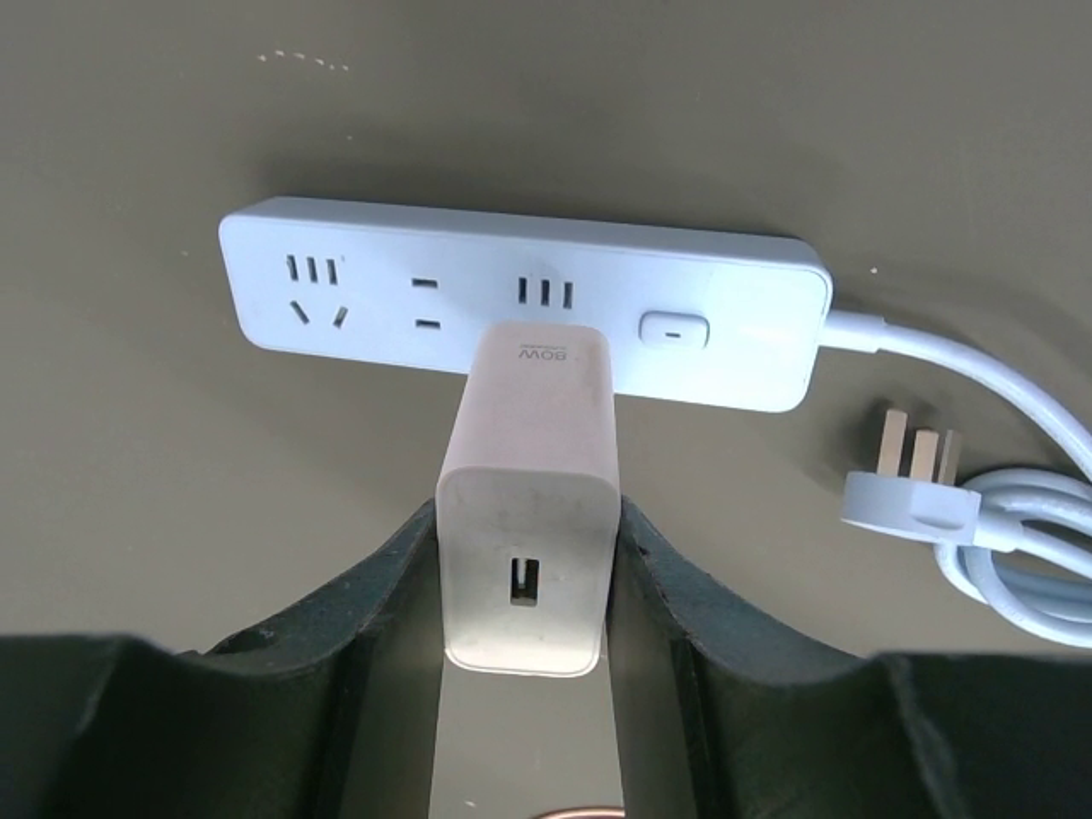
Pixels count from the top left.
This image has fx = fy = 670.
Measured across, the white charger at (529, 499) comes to 3.1 cm.
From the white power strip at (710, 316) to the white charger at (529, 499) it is 9.1 cm.
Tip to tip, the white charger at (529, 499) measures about 7.3 cm.
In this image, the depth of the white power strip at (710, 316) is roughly 17.8 cm.
